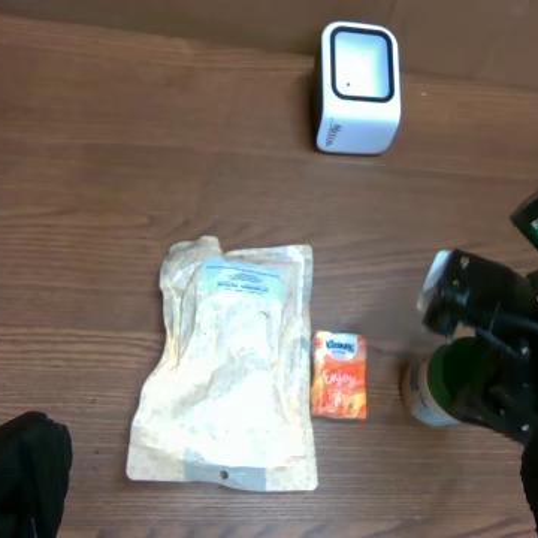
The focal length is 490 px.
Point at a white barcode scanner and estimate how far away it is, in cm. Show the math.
Location: (357, 60)
Opposite edges: (314, 88), (399, 88)
Size in pixels = 399 - 314 = 85 px
True size ~ 9.4 cm
Depth = focal length * true size / size in pixels = 490 * 9.4 / 85 = 54.2 cm
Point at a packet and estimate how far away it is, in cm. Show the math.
Location: (338, 395)
Opposite edges: (339, 334), (339, 417)
Size in pixels = 417 - 334 = 83 px
True size ~ 7.4 cm
Depth = focal length * true size / size in pixels = 490 * 7.4 / 83 = 43.7 cm
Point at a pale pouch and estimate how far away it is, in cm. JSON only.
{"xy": [221, 432], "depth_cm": 40.3}
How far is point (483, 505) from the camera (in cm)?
44.5
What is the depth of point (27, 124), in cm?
50.7
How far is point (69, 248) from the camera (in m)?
0.463
